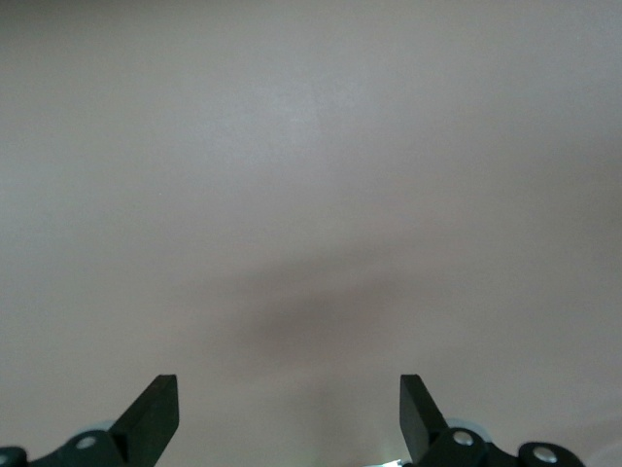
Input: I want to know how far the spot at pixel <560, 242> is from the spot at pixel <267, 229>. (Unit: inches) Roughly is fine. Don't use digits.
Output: Nineteen inches.
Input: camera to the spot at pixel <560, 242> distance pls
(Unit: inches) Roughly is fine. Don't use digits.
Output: Twenty-five inches.
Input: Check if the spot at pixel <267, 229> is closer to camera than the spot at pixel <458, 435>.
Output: Nope.
